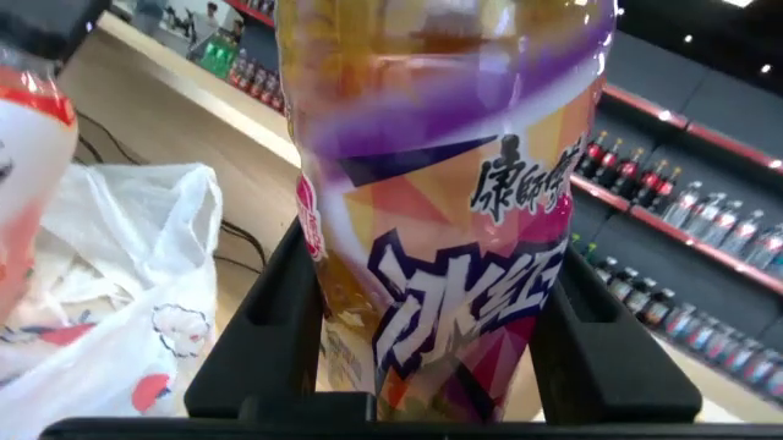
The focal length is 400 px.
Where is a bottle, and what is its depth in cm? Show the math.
Pixel: (680, 208)
Edges: (669, 223), (702, 185)
Size in pixels = sqrt((702 - 669)^2 + (223 - 185)^2) = 50 px
True size ≈ 22.7 cm
Distance = focal length * true size / size in pixels = 400 * 22.7 / 50 = 181.6 cm
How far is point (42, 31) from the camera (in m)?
0.242
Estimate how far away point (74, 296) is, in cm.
35.3
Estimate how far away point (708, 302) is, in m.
1.796
